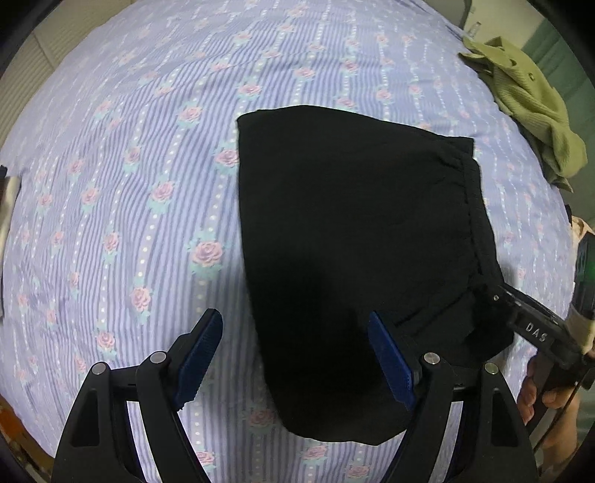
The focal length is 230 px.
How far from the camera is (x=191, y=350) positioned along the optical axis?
0.076 m

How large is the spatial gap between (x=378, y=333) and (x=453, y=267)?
12.2cm

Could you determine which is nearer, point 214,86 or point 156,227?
point 156,227

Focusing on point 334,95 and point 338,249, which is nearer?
point 338,249

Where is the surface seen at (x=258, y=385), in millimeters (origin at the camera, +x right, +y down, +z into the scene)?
(-27, 99, 148)

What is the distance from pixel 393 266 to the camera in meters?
0.163

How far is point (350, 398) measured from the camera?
0.461ft

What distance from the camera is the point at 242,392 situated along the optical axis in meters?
0.145

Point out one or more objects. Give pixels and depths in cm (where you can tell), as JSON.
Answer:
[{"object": "green sweater", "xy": [528, 97]}, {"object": "black pants", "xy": [353, 238], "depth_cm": 16.4}, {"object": "purple floral bedsheet", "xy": [130, 167], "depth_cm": 16.1}]

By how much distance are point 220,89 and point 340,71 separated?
144 millimetres

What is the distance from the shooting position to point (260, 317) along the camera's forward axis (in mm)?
147

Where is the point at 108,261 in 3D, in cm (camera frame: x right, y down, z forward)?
(-15.8, 0.7, 14.8)

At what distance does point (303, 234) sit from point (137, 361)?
0.170 meters

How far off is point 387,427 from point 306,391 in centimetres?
8.5

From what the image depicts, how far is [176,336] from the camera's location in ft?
0.477

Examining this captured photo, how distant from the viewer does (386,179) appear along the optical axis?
0.577 feet

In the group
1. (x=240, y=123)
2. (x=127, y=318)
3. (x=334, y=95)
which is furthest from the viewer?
(x=334, y=95)

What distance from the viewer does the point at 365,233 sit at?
0.543 ft
